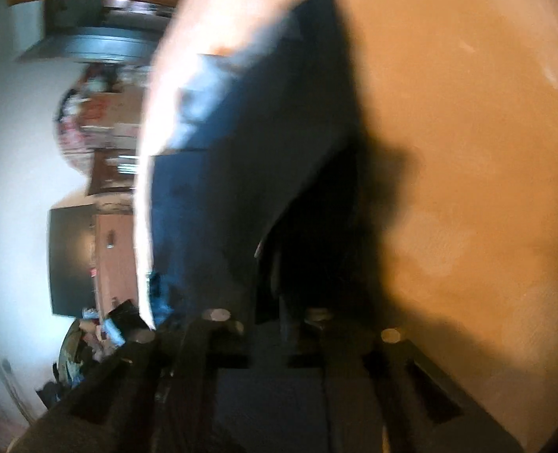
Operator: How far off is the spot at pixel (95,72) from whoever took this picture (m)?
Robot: Roughly 1.447 meters from the viewpoint.
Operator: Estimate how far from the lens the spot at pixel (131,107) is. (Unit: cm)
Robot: 153.8 centimeters.
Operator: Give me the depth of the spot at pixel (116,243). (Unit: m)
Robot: Around 1.348 meters.
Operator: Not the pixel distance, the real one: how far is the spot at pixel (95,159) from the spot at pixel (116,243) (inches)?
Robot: Roughly 34.3 inches.
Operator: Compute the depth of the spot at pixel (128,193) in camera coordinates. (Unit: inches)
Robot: Roughly 67.3 inches from the viewpoint.
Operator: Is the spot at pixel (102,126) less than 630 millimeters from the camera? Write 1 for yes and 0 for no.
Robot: 0
